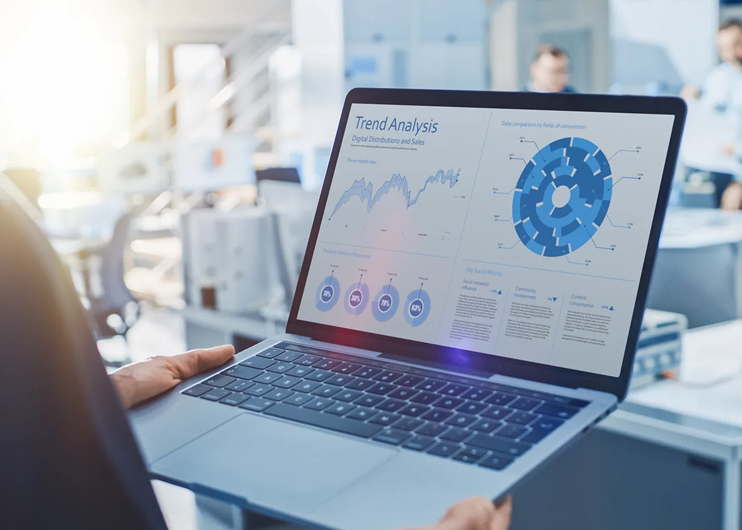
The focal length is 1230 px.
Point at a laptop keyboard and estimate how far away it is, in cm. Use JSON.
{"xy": [390, 404], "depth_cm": 85.9}
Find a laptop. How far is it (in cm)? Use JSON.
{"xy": [439, 311], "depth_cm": 93.6}
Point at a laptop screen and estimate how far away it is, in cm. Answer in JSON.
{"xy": [491, 231], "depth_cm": 92.9}
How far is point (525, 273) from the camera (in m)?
0.905
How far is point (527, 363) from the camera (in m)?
0.887
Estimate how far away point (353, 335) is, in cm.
97.5
